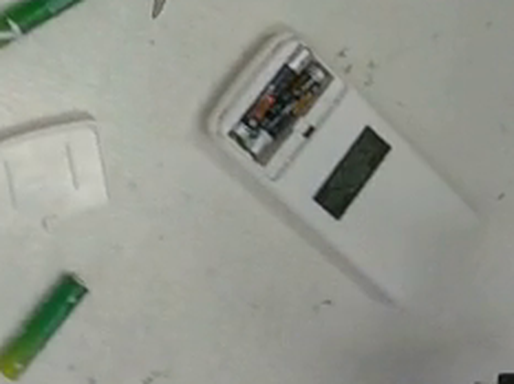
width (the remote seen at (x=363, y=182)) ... 5.2 cm
